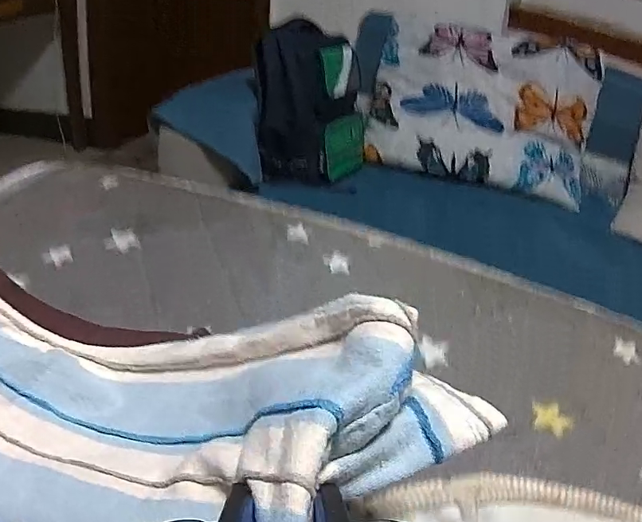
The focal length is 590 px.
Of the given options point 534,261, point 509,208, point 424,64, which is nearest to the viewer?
point 534,261

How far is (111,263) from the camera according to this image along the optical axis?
0.421 meters

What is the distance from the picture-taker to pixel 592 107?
58.11 inches

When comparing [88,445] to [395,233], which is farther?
[395,233]

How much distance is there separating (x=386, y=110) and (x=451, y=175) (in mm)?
253

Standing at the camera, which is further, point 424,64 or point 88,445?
point 424,64

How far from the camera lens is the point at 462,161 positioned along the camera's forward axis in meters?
1.483

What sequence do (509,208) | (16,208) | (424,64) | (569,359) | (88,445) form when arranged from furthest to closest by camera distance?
(424,64) → (509,208) → (16,208) → (569,359) → (88,445)

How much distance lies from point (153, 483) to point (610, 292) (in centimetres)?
115.0

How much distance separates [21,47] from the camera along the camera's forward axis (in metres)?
2.458

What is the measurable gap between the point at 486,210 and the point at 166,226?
40.51 inches

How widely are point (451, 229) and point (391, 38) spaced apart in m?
0.691

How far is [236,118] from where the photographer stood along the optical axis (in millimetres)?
1279

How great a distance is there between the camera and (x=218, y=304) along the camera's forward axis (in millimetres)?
382

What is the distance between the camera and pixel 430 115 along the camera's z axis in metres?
1.526

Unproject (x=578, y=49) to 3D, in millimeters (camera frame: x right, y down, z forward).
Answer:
(695, -595, 1445)

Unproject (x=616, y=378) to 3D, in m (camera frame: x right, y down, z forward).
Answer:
(0.195, 0.070, 0.352)

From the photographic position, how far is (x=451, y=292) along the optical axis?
1.385 ft

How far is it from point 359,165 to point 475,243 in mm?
419

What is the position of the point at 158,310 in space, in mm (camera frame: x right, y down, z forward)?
(-104, 30, 372)

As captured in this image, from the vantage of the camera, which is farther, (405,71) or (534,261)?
(405,71)

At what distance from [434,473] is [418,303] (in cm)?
15.1

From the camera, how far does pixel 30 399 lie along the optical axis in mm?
181
